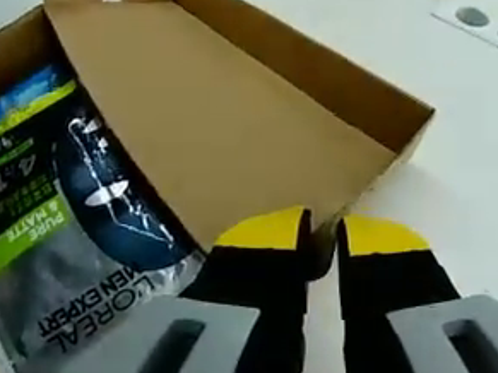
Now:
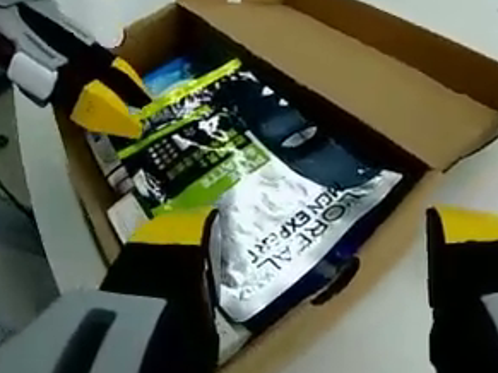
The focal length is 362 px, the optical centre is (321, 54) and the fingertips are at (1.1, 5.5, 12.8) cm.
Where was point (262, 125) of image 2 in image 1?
[71, 174]
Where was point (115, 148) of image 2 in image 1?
out of view
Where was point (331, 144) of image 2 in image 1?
[137, 209]
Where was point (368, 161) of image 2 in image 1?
[181, 236]
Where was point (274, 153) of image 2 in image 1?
[75, 211]
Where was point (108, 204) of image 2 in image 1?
out of view
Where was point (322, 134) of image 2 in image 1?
[132, 192]
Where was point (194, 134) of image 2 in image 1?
[12, 174]
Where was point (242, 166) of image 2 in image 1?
[41, 223]
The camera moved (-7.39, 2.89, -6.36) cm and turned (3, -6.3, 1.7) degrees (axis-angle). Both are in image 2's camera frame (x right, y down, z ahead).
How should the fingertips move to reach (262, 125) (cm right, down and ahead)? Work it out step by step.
Match in image 1: (71, 174)
Lens distortion: too large to triangulate
Estimated depth ≈ 22.3 cm
Right of the camera = (x - centre x) × depth / focal length = (262 - 321) × 22.3 / 362 = -3.6 cm
Down from the camera = (y - centre y) × depth / focal length = (125 - 54) × 22.3 / 362 = 4.4 cm
From the fingertips = (right, down, depth) - fingertips = (-3.6, 4.4, 22.3) - (1.1, 5.5, 12.8) = (-4.7, -1.1, 9.5) cm
If I closed now, would that point be between the fingertips? no
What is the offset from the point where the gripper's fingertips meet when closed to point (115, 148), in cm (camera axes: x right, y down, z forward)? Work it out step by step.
Match in image 1: out of view, so can't triangulate
Estimated depth ≈ 20.4 cm
Right of the camera ≈ -13.5 cm
Down from the camera ≈ 6.2 cm
From the fingertips = (right, down, depth) - fingertips = (-13.5, 6.2, 20.4) - (1.1, 5.5, 12.8) = (-14.6, 0.7, 7.6) cm
If I closed now, would that point be between the fingertips? no
